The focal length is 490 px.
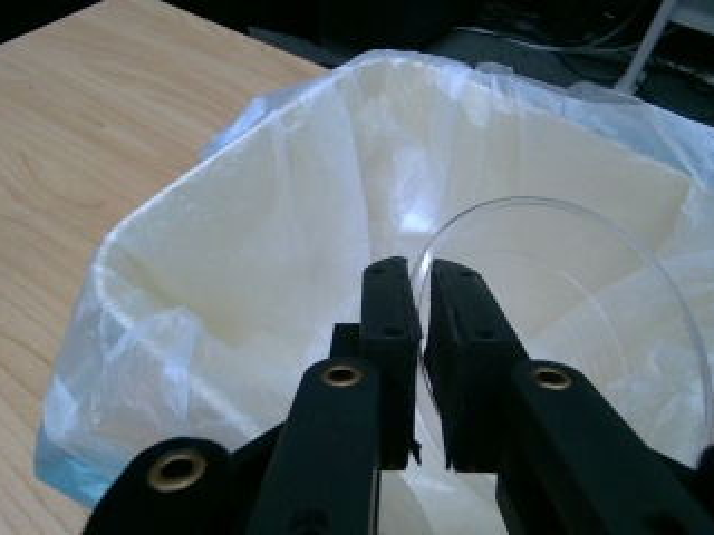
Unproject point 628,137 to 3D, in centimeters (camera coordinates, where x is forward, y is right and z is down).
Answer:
(16.7, 9.6, -4.6)

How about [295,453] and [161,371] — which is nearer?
[295,453]

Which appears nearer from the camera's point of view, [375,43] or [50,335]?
[50,335]

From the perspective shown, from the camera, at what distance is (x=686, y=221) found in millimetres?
156

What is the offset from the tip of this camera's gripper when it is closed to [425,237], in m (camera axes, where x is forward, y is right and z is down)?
(0.108, 0.018, -0.020)

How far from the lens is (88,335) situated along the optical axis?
0.416ft

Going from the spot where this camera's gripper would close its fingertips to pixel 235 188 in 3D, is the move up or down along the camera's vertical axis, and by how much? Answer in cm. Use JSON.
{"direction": "up", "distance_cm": 3.4}

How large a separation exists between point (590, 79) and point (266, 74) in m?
1.509

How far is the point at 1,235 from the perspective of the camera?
0.333 m

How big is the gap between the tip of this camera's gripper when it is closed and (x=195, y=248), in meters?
0.085

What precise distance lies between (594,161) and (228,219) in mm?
134

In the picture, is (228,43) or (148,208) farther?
(228,43)

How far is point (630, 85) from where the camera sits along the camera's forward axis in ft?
4.901

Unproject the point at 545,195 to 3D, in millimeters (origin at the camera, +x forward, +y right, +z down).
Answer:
(193, 76, -29)

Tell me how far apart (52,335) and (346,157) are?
0.209 m

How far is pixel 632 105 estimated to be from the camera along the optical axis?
0.168 meters

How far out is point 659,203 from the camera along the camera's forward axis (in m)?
0.166

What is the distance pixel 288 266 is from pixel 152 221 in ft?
0.205

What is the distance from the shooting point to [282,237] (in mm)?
193

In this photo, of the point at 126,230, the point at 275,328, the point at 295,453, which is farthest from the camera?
the point at 275,328

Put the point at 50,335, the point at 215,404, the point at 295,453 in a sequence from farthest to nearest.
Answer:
the point at 50,335, the point at 215,404, the point at 295,453

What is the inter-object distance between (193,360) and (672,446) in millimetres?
133

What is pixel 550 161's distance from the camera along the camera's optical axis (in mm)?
185

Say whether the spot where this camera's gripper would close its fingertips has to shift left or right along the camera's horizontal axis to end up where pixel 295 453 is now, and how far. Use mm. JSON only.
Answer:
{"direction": "left", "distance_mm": 20}

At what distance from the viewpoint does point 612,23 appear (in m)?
1.622

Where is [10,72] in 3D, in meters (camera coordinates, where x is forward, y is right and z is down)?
(0.448, -0.313, -0.177)

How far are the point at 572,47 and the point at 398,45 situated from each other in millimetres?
694
